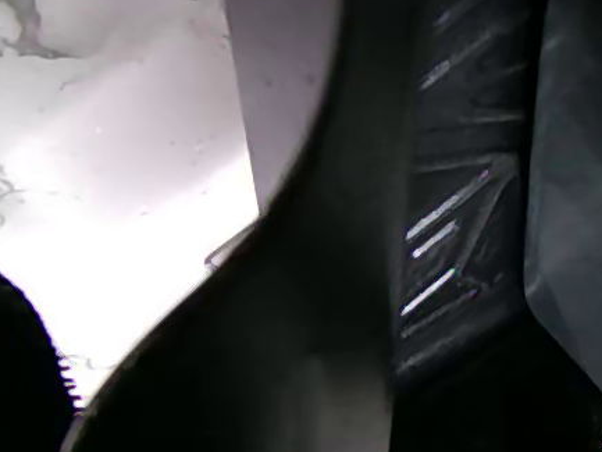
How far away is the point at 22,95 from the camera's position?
24.2 cm

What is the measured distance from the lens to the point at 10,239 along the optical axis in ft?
0.890

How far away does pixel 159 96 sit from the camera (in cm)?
27.4

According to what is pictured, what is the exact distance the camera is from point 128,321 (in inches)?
13.21

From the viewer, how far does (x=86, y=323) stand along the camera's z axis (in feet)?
1.051

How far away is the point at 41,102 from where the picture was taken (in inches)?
9.72

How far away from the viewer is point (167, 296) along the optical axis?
34.3 cm

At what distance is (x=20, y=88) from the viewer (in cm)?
24.1

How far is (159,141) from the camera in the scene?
0.285 metres
